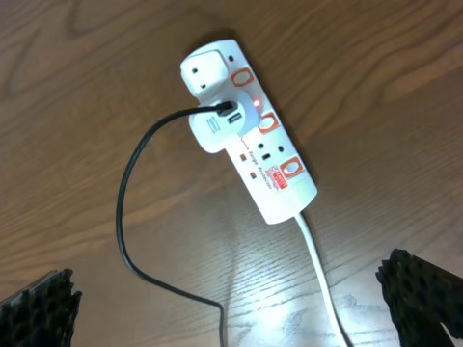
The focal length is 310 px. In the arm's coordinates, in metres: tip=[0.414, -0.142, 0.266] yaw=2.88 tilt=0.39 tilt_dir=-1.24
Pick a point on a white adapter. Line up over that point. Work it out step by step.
White adapter: at (248, 133)
Where the gripper would land: (269, 180)
Gap right in the image ~ -0.024 m
Gap up in the image ~ 0.050 m
Image right, in the arm's axes = (cos(yaw), sin(yaw)) = (cos(2.88), sin(2.88)) = (-0.966, 0.259)
Image up, in the arm's axes = (-sin(yaw), cos(yaw)) = (-0.259, -0.966)
Move = gap right * image right + gap up * image up = -0.024 * (-0.966, 0.259) + 0.050 * (-0.259, -0.966) = (0.010, -0.055) m
New position = tip + move = (0.414, -0.142) + (0.010, -0.055) = (0.424, -0.197) m
Distance to move = sqrt(0.010**2 + (-0.055)**2) = 0.056 m
Lined up to begin with (within 0.02 m)? 0.056 >= 0.02, so no
